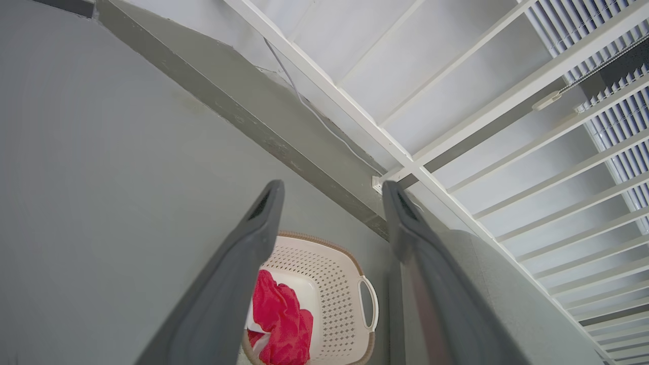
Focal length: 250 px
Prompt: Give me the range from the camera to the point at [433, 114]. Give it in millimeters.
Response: About 998 mm.

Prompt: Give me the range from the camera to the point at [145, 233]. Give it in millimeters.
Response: About 456 mm.

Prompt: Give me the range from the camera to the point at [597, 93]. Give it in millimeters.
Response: About 741 mm.

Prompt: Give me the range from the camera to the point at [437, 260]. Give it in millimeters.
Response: About 67 mm.

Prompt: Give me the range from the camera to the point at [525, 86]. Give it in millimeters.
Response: About 688 mm.

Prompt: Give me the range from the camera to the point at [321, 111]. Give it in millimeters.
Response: About 1075 mm.

